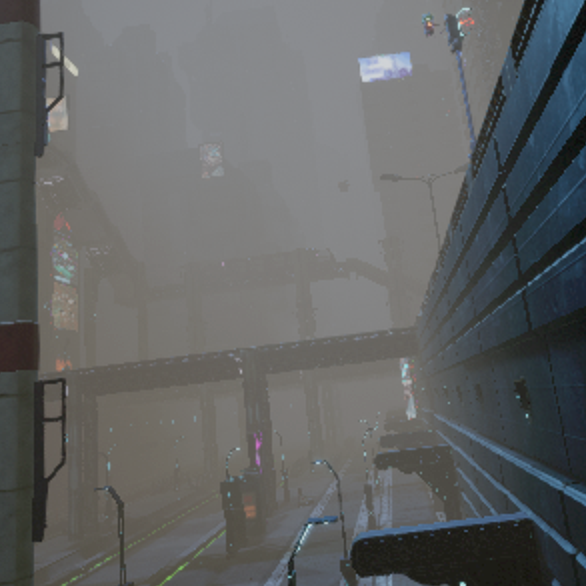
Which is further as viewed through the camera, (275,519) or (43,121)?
(275,519)

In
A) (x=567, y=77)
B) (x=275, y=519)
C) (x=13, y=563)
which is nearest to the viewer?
(x=567, y=77)

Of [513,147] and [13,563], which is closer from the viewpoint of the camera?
[513,147]

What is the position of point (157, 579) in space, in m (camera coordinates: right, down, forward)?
(-6.86, 14.81, 36.47)

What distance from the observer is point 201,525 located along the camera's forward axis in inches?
2229

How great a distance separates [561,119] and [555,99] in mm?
296

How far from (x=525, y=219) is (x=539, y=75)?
9.86ft

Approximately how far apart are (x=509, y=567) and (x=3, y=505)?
35.1 ft

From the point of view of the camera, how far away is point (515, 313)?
11.4 meters

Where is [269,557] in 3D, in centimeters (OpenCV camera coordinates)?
(-99, 1377, 3595)

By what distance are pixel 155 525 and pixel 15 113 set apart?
148 ft

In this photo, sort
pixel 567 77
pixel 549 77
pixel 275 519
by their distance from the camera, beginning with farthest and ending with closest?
1. pixel 275 519
2. pixel 549 77
3. pixel 567 77

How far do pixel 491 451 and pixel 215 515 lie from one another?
4800 cm

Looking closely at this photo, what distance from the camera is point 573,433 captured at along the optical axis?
9.52 meters

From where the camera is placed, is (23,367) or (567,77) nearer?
(567,77)

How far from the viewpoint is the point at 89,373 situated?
51.3 metres

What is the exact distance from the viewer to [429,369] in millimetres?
39075

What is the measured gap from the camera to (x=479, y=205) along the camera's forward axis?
13508mm

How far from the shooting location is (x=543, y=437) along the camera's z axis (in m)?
11.6

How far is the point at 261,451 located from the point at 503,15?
151ft

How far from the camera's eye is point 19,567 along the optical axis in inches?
588

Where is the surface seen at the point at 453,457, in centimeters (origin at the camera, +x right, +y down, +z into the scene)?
(761, 746, 3002)

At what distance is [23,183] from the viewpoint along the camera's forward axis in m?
16.3
